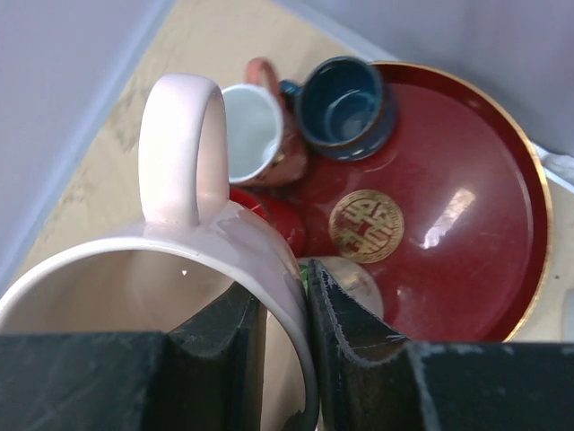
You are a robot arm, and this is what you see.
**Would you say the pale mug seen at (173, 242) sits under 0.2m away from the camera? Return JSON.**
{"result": true}

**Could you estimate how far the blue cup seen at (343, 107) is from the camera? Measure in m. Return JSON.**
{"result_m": 0.383}

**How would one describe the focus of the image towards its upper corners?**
The upper corners appear soft and blurred.

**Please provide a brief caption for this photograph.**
Gripper holding a mug above a tray

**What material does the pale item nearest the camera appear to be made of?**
Glazed ceramic

